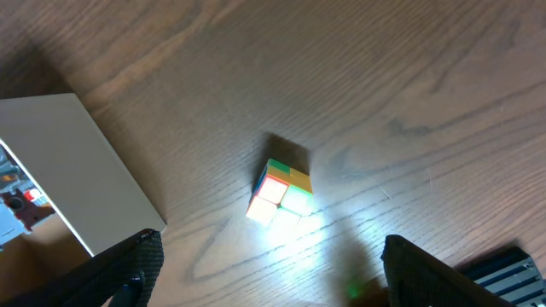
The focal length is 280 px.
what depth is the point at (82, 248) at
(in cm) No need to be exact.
36 centimetres

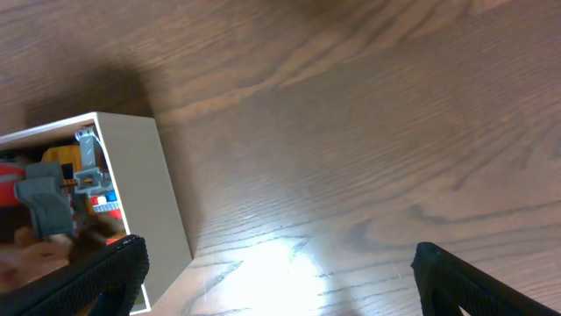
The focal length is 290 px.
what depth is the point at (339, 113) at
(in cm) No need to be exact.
33 centimetres

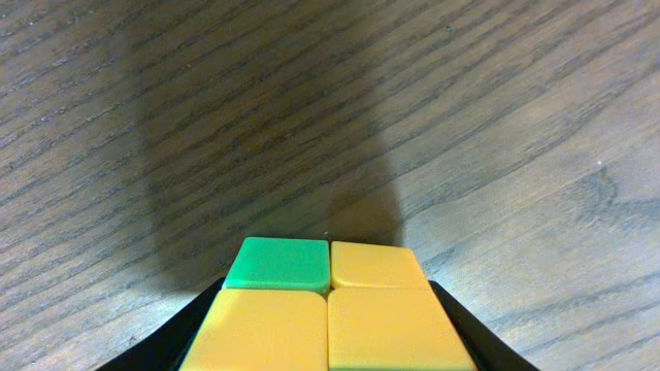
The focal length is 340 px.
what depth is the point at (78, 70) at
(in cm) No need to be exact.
8 centimetres

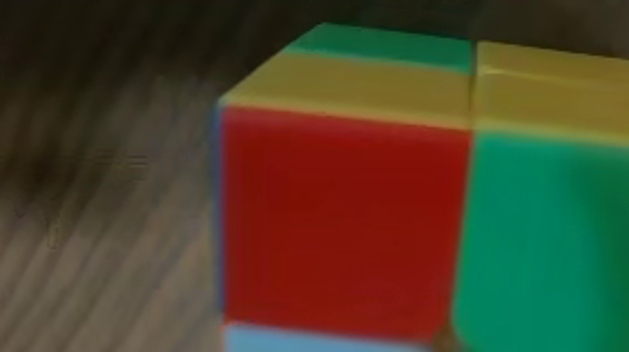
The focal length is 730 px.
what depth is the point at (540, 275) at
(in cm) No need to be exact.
7 centimetres

